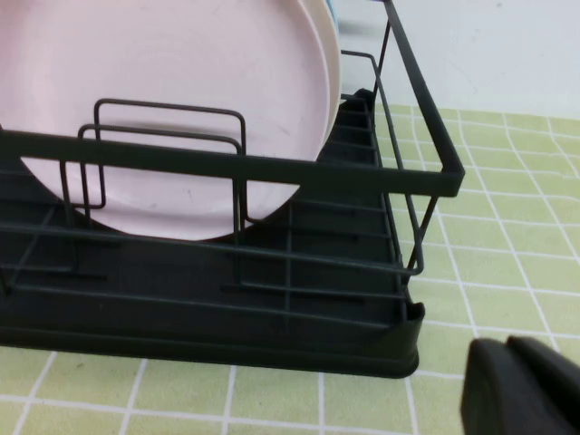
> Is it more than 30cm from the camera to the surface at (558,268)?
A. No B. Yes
B
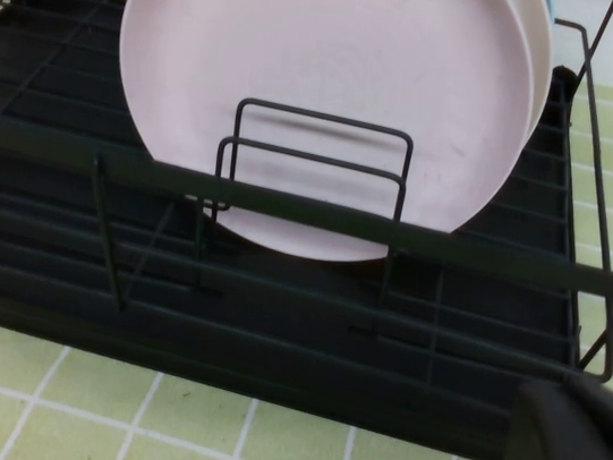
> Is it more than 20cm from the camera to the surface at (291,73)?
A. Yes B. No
A
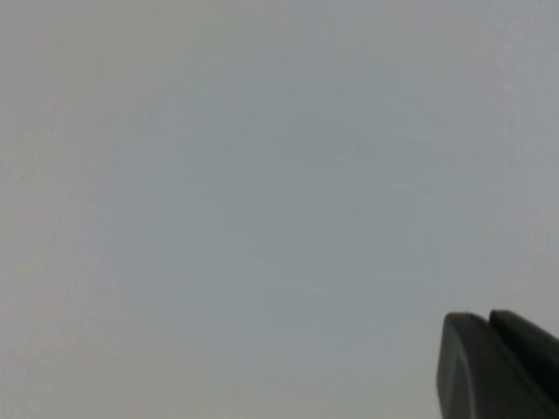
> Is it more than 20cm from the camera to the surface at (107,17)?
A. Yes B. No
A
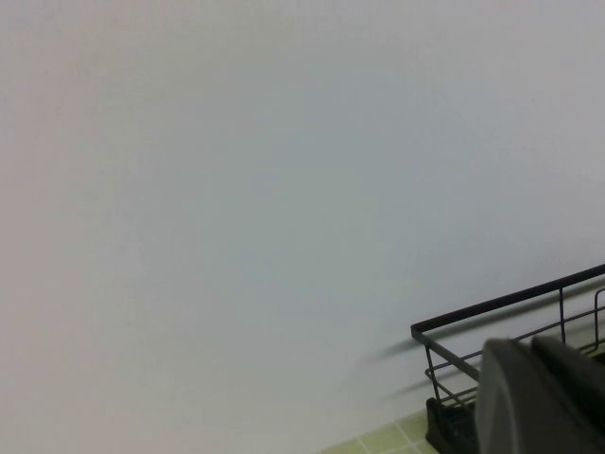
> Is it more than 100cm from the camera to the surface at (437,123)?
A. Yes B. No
B
